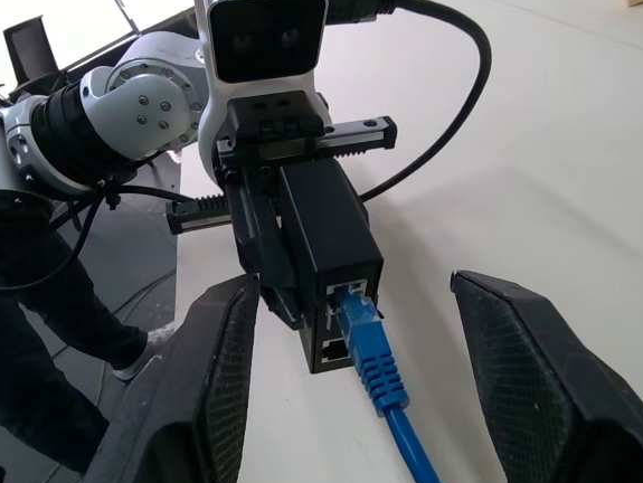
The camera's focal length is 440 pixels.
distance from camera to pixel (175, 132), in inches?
10.2 in.
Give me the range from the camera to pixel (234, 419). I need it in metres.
0.071 m.
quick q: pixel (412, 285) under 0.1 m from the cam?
No.
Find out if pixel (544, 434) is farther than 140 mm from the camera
No.
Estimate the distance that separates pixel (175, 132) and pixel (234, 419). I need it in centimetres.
22.1 cm.
